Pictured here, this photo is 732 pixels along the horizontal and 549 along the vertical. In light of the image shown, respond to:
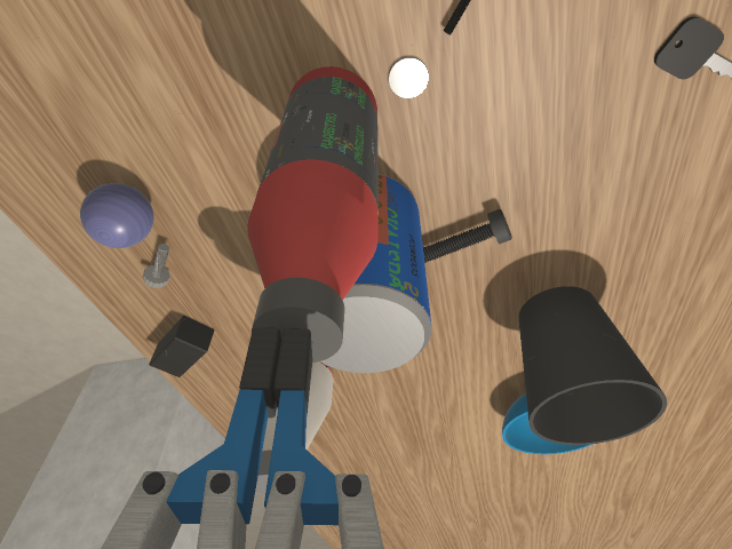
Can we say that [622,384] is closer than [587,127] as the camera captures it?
No

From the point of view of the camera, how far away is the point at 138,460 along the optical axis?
1.595 metres

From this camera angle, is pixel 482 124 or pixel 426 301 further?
pixel 482 124

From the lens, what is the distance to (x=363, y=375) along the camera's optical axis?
1.523ft

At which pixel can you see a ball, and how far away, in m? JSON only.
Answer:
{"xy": [117, 215], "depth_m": 0.280}

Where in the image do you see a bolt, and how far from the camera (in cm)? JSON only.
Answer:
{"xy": [456, 16], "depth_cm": 22.7}

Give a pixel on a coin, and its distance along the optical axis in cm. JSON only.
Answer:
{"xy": [408, 77], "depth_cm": 25.2}

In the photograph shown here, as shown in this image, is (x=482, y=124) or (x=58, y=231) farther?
(x=58, y=231)

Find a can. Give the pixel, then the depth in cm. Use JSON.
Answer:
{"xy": [388, 292], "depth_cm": 22.1}

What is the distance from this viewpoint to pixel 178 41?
0.244m

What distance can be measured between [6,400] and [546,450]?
8.736 feet

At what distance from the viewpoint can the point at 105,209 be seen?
27.8 cm

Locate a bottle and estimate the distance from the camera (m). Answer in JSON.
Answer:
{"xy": [317, 207], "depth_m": 0.163}

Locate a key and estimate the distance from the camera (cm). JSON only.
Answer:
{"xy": [692, 50], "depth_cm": 23.9}

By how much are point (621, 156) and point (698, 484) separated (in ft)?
1.967

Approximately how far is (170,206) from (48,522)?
5.704ft

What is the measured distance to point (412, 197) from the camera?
11.87 inches

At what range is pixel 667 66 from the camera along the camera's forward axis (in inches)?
9.65

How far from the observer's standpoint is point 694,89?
0.257 m

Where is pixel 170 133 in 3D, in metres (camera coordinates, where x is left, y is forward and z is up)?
(0.121, 0.281, 0.088)

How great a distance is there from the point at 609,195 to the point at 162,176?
0.301 metres

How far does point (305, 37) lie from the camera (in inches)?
9.48

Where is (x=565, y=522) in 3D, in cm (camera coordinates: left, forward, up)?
(-33.5, 75.9, -41.5)
